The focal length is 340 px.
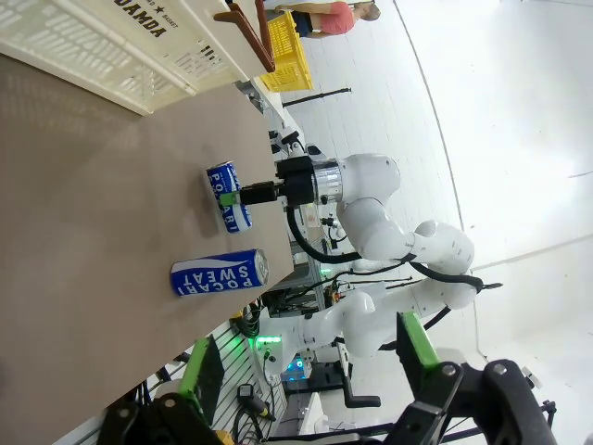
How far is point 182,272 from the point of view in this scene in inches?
17.60

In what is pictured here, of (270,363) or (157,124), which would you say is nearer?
(157,124)

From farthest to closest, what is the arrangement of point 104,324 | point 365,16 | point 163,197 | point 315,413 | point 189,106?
point 365,16 → point 315,413 → point 189,106 → point 163,197 → point 104,324

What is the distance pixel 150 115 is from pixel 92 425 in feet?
1.552

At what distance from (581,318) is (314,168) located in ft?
16.400

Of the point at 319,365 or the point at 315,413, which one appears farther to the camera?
the point at 319,365

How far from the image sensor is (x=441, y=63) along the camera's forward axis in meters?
3.844

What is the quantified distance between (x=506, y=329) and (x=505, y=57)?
375.1 centimetres

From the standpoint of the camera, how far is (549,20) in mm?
3218

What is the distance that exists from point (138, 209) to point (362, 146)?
13.623 feet

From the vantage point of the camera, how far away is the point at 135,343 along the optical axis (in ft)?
1.131

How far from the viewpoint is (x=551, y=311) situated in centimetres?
359.6

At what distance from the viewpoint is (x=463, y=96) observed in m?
3.810

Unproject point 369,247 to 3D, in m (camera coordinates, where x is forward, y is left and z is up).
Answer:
(0.583, -0.127, -0.034)

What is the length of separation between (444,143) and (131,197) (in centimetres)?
427.3

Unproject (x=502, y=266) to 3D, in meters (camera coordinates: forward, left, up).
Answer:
(3.853, -2.713, -0.510)

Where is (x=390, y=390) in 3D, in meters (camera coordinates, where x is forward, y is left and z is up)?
(3.702, -1.148, -2.004)

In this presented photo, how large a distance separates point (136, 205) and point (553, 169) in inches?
189.03

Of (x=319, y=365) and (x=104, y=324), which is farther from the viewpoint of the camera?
(x=319, y=365)

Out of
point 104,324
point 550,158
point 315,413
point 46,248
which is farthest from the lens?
point 550,158

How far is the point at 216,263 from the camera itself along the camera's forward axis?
1.443ft

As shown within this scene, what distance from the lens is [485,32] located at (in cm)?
358.2

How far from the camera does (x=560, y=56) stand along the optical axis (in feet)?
10.657
